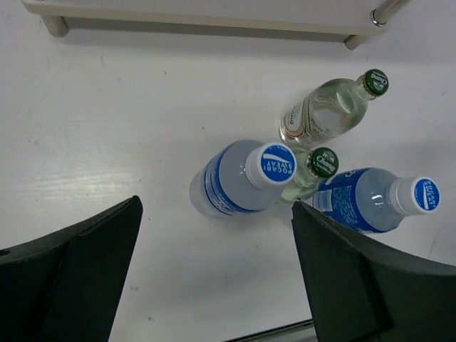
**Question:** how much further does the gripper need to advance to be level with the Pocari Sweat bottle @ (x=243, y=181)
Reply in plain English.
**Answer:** The approach-axis offset between the TCP and the Pocari Sweat bottle @ (x=243, y=181) is 0.048 m.

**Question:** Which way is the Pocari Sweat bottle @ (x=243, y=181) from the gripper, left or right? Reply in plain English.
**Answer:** The side of the gripper that the Pocari Sweat bottle @ (x=243, y=181) is on is the right.

